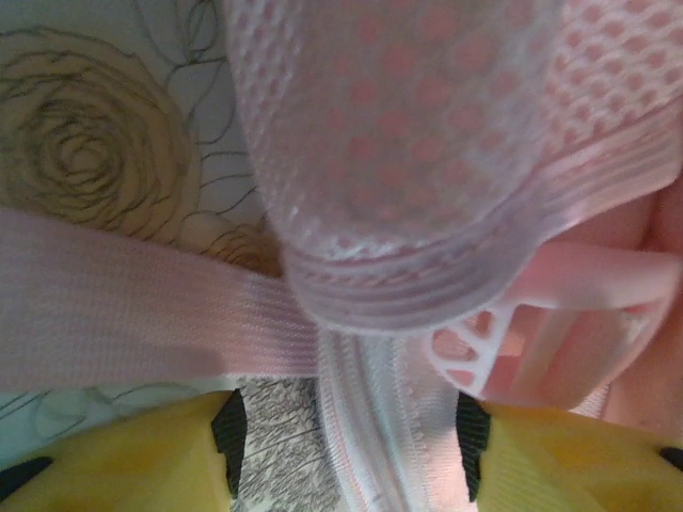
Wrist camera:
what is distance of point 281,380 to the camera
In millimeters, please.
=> Roughly 118 mm.
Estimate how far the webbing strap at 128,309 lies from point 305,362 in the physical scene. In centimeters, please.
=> It's about 5.4 cm.
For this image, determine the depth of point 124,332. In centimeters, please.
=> I'd say 7.7 cm.
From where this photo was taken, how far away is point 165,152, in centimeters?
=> It's roughly 7.8 cm from the lens.
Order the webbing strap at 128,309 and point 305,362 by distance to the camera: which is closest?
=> The webbing strap at 128,309 is the nearer one.
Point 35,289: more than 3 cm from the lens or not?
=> yes
